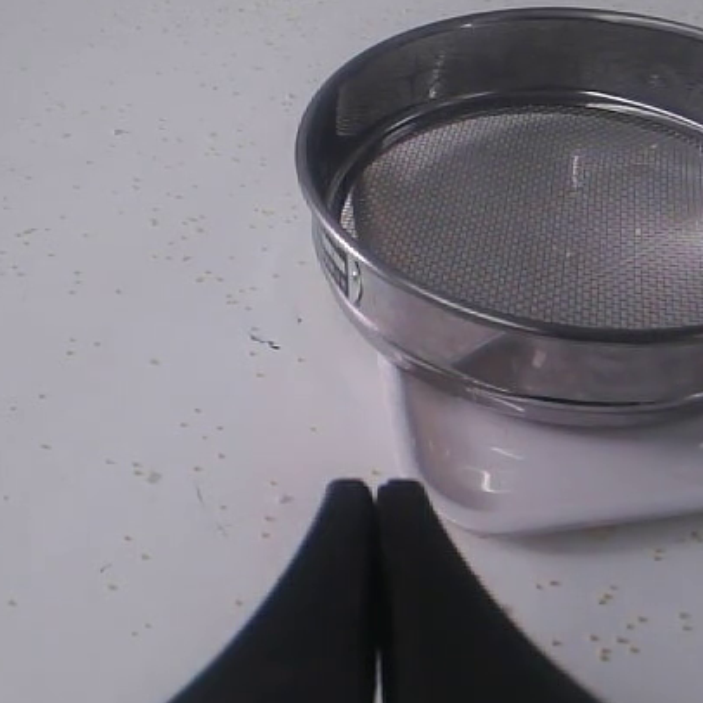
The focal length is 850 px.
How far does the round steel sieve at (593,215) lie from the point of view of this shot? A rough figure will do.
0.35 m or so.
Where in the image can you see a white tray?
(639,464)
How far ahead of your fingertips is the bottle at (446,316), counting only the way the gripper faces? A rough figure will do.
I don't see the bottle anywhere in the frame.
